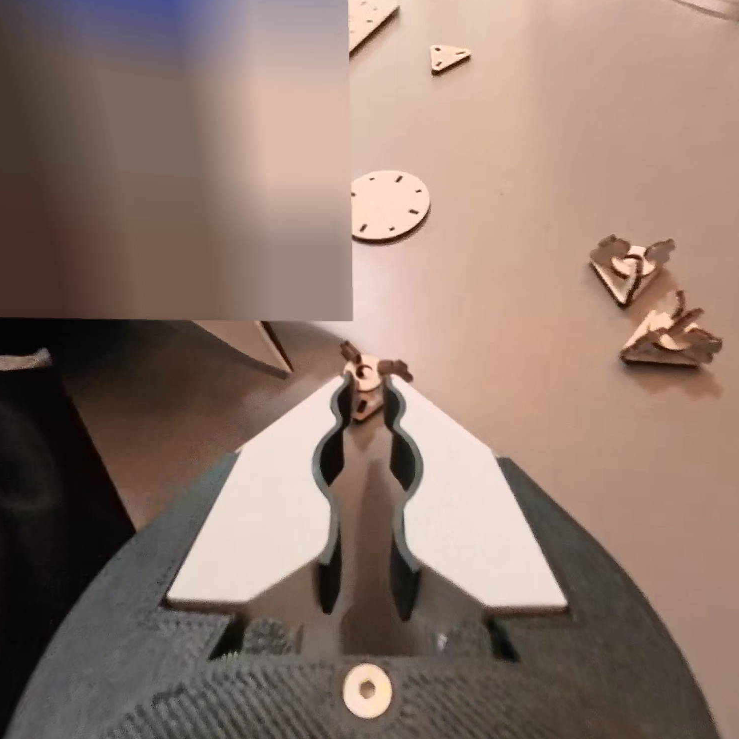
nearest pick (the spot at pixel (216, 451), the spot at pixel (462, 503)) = spot at pixel (462, 503)
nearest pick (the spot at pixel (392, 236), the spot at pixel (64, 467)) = spot at pixel (64, 467)
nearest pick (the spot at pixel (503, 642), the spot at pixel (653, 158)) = spot at pixel (503, 642)
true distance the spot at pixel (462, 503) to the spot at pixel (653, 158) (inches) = 9.4
